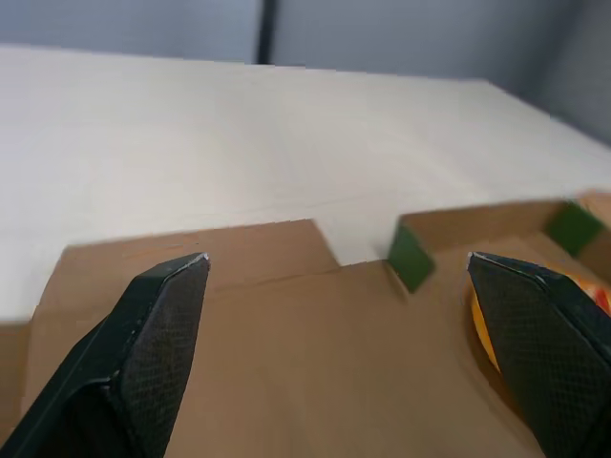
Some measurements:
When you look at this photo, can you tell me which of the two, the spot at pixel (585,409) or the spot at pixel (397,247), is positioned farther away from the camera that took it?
The spot at pixel (397,247).
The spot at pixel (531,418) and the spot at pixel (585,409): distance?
1.7 centimetres.
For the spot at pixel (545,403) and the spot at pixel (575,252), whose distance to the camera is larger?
The spot at pixel (575,252).
